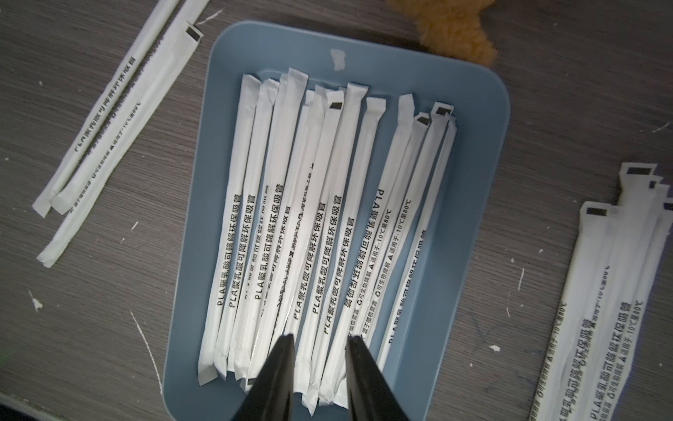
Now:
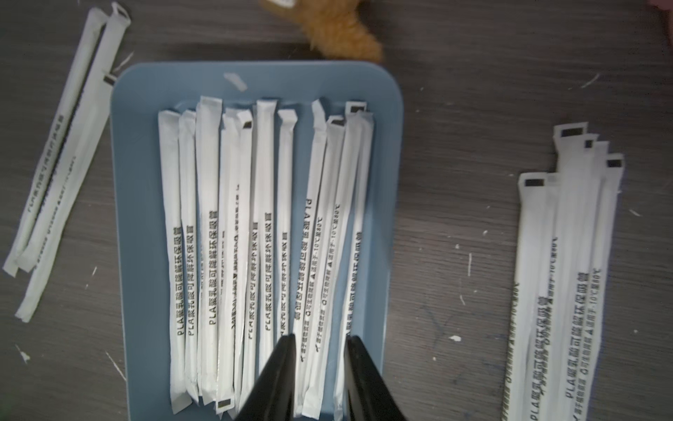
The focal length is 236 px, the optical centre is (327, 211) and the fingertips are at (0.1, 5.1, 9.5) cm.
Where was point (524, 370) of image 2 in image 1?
[558, 387]
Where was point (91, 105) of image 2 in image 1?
[169, 53]
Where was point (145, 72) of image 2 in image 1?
[252, 31]
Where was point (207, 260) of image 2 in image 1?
[265, 233]
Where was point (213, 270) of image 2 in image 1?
[269, 244]
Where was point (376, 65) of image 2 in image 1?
[492, 72]
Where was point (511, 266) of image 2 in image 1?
[559, 287]
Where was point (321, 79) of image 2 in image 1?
[427, 75]
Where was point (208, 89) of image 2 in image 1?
[302, 62]
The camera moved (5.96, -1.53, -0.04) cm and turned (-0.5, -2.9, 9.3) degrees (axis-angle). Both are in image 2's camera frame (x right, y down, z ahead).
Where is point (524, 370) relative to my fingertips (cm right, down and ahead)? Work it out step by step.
Match in image 1: (558, 387)
Lens distortion: small
Corrected for the turn = (558, 387) rotated by (0.5, 2.9, -9.3) degrees = (608, 351)
Disparity in x = 608 − 524 = 84 px
Pixels from centre = 608 − 327 = 281 px
Depth = (focal length × move right − pixels from centre × move ahead) ÷ disparity = (236 × 5.96 − 281 × (-0.04)) ÷ 84 = (1406.56 − (-11.24)) ÷ 84 = 1417.8 ÷ 84 = 16.9 cm
Right of the camera ≈ 14.2 cm
Down from the camera ≈ 10.7 cm
From the fingertips = (right, down, depth) − fingertips = (14.2, 10.7, 16.9) − (0.1, 5.1, 9.5) = (14.1, 5.6, 7.4) cm
Between the fingers? no
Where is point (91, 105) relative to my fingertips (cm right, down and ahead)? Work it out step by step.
Match in image 1: (169, 53)
Lens distortion: small
Corrected for the turn = (169, 53) rotated by (0.5, 2.9, -9.3) degrees = (162, 81)
Disparity in x = 162 − 91 = 71 px
Pixels from centre = 162 − 327 = -165 px
Depth = (focal length × move right − pixels from centre × move ahead) ÷ disparity = (236 × 5.96 − (-165) × (-0.04)) ÷ 71 = (1406.56 − 6.6) ÷ 71 = 1399.96 ÷ 71 = 19.7 cm
Right of the camera ≈ -19.7 cm
Down from the camera ≈ -8.3 cm
From the fingertips = (right, down, depth) − fingertips = (-19.7, -8.3, 19.7) − (0.1, 5.1, 9.5) = (-19.8, -13.4, 10.2) cm
Between the fingers? no
